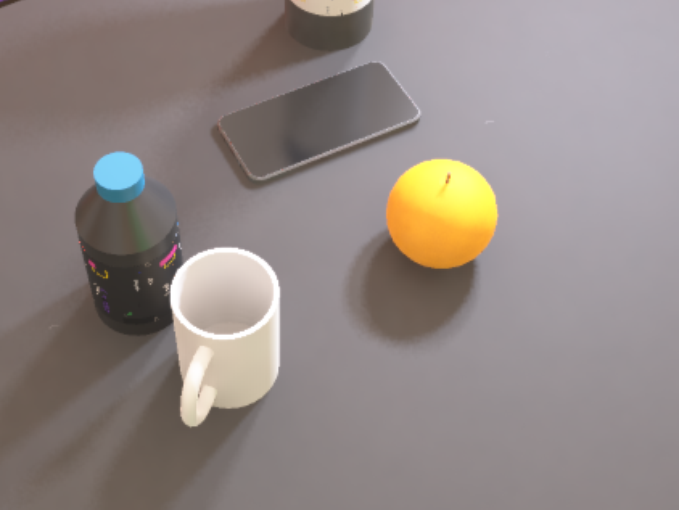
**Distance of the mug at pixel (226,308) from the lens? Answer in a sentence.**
The z-distance from the camera to the mug at pixel (226,308) is 762mm.

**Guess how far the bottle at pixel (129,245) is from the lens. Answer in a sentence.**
Relative to the camera, the bottle at pixel (129,245) sits at a depth of 691mm.

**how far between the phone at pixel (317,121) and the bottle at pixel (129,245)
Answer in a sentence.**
Measured point to point, the phone at pixel (317,121) and the bottle at pixel (129,245) are 244mm apart.

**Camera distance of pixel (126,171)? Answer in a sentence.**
From the lens, pixel (126,171) is about 676mm away.

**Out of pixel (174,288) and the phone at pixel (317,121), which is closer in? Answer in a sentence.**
In this photo, of pixel (174,288) and the phone at pixel (317,121), the one closer to the camera is pixel (174,288).

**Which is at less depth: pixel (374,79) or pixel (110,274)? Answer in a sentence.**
Between pixel (110,274) and pixel (374,79), the nearer to the camera turns out to be pixel (110,274).

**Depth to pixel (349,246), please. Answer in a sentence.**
Pixel (349,246) appears at a camera distance of 824mm.

